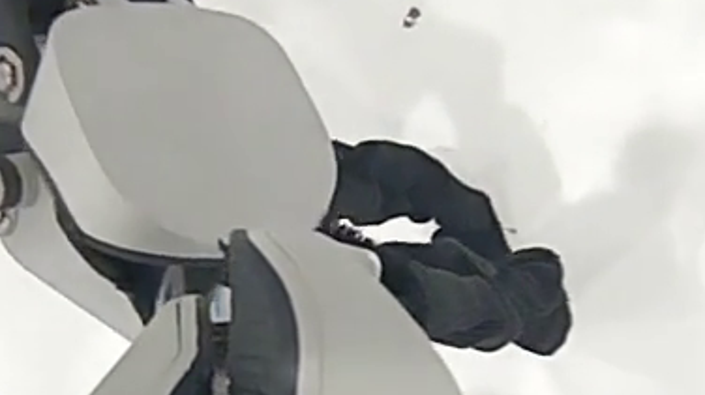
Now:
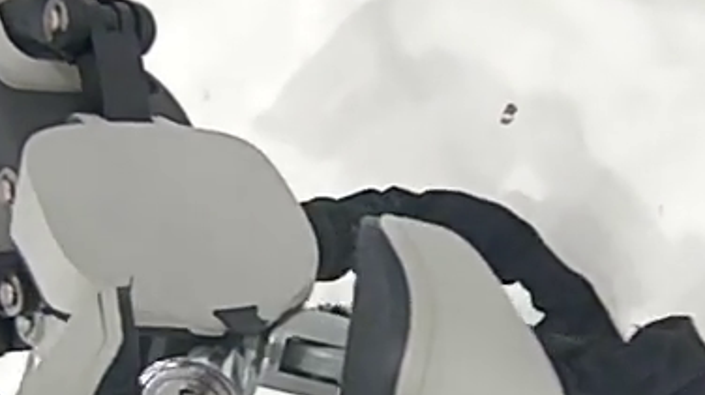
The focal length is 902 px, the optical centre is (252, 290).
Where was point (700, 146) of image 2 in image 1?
[587, 65]
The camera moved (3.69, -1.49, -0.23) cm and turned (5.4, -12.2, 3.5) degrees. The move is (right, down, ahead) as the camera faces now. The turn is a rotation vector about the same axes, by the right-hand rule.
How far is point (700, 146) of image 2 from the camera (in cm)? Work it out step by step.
Match in image 1: (587, 65)
Lens distortion: too large to triangulate
Depth ~ 34.4 cm
